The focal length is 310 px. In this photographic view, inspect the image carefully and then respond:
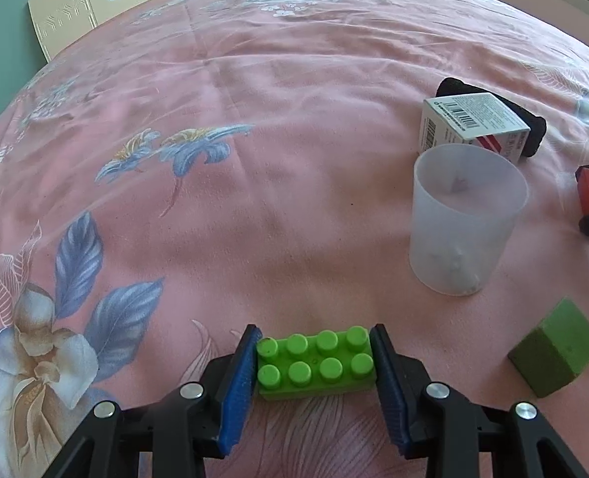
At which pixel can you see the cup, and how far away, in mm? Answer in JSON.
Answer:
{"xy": [466, 216], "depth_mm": 92}

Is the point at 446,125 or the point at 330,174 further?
the point at 330,174

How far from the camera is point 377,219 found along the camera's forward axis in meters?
0.16

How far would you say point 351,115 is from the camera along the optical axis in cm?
20.7

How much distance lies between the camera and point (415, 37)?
0.29m

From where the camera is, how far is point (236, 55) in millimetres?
324

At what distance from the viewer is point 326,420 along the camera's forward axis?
105mm

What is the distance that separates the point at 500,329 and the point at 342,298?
78 millimetres

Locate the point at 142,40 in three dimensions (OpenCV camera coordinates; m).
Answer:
(-0.359, -0.464, 0.531)

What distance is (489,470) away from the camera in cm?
7.3

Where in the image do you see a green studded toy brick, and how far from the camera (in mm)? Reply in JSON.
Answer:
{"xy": [315, 366], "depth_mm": 99}

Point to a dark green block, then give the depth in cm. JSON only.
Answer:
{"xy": [555, 355], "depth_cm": 7.9}

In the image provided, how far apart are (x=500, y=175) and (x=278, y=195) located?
0.388 ft

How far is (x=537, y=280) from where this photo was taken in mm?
123

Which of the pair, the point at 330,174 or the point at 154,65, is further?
the point at 154,65

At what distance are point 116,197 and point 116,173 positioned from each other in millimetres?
38

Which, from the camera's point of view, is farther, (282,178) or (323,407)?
(282,178)

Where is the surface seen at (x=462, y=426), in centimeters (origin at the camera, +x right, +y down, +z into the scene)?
(4.0, 4.5, 5.5)

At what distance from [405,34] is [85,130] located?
39.2cm

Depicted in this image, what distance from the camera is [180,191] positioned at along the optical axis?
18.0 cm
